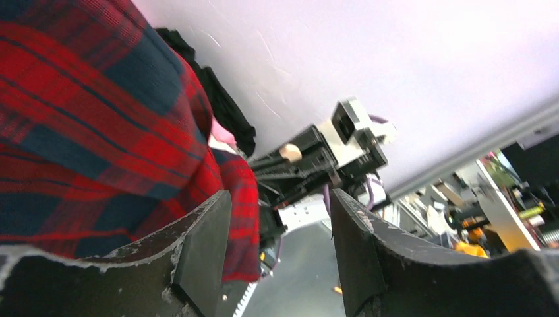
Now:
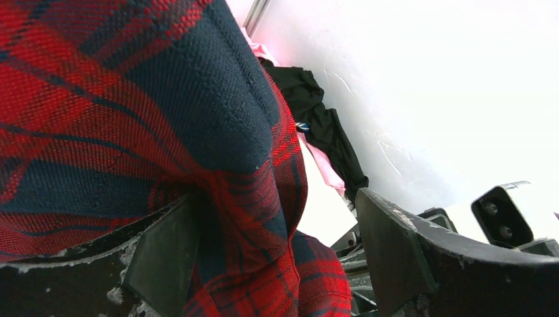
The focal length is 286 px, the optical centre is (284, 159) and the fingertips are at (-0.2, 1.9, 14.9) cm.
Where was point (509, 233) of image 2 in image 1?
[348, 131]
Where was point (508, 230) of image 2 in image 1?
[347, 129]
